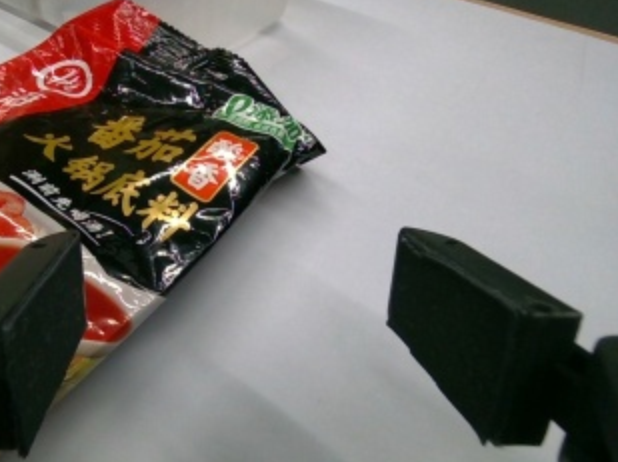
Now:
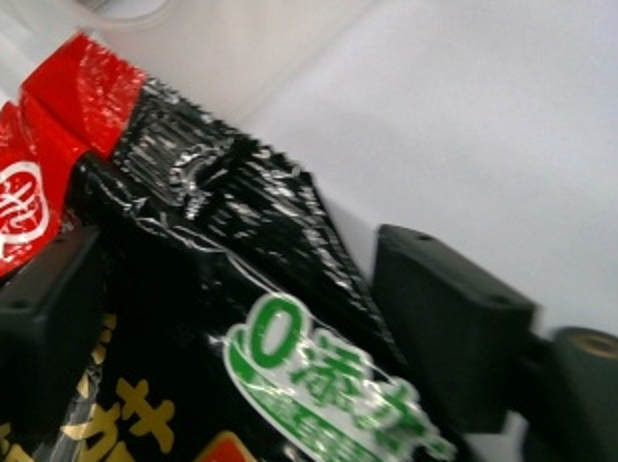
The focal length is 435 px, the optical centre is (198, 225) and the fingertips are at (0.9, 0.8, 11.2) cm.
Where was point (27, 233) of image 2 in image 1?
[74, 93]
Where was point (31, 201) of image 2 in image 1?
[75, 80]
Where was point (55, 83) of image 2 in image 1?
[98, 20]
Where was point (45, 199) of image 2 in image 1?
[89, 77]
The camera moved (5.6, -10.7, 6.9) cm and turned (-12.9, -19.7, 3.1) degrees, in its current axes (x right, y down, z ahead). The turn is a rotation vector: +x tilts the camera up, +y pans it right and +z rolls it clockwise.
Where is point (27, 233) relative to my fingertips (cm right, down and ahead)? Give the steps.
Same point in image 1: (74, 93)
Lens distortion: small
Without the rotation = (74, 93) rotated by (12.9, 19.7, -3.1) degrees = (213, -13)
Parallax in y = -13 - 233 = -246 px
Pixels from centre = -13 - 225 = -238 px
Depth = (focal length * move down - pixels from centre * move ahead) / parallax = (435 * (-10.7) - (-238) * 6.9) / (-246) = (-4654.5 - (-1642.2)) / (-246) = -3012.3 / (-246) = 12.2 cm
Right of the camera = (x - centre x) * depth / focal length = (27 - 198) * 12.2 / 435 = -4.8 cm
Down from the camera = (y - centre y) * depth / focal length = (233 - 225) * 12.2 / 435 = 0.2 cm
Offset = (right, down, depth) - fingertips = (-4.8, 0.2, 12.2) - (0.9, 0.8, 11.2) = (-5.7, -0.6, 1.0) cm
Between the fingers? no
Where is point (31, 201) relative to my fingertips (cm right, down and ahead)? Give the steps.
Same point in image 1: (75, 80)
Lens distortion: small
Without the rotation = (75, 80) rotated by (12.9, 19.7, -3.1) degrees = (213, -28)
Parallax in y = -28 - 201 = -229 px
Pixels from centre = -28 - 225 = -253 px
Depth = (focal length * move down - pixels from centre * move ahead) / parallax = (435 * (-10.7) - (-253) * 6.9) / (-229) = (-4654.5 - (-1745.7)) / (-229) = -2908.8 / (-229) = 12.7 cm
Right of the camera = (x - centre x) * depth / focal length = (31 - 198) * 12.7 / 435 = -4.9 cm
Down from the camera = (y - centre y) * depth / focal length = (201 - 225) * 12.7 / 435 = -0.7 cm
Offset = (right, down, depth) - fingertips = (-4.9, -0.7, 12.7) - (0.9, 0.8, 11.2) = (-5.8, -1.5, 1.5) cm
Between the fingers? no
